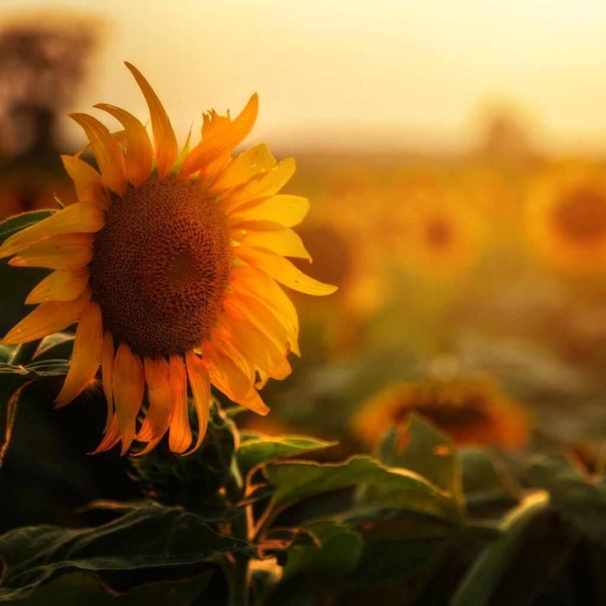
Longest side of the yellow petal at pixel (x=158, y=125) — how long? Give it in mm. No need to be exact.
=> 72
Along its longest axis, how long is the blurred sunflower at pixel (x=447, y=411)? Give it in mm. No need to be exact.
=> 225
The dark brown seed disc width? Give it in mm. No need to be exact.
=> 113
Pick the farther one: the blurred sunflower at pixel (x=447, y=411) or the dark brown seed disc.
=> blurred sunflower
